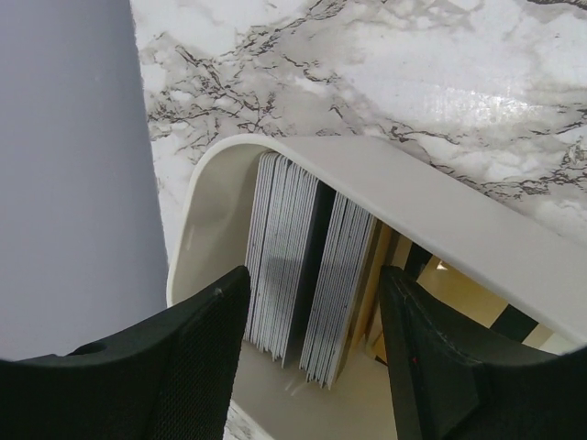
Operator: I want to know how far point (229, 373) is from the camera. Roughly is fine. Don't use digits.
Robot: Five inches
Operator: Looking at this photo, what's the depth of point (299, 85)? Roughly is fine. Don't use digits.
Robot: Eight inches
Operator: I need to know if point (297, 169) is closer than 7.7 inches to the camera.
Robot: Yes
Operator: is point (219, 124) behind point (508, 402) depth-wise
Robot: Yes
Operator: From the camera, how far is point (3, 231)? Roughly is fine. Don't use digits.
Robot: Ten inches
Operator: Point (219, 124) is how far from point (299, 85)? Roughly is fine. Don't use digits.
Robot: Two inches
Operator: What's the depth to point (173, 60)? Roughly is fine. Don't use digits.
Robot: Ten inches
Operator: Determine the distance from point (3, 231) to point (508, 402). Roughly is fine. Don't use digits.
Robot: Eleven inches
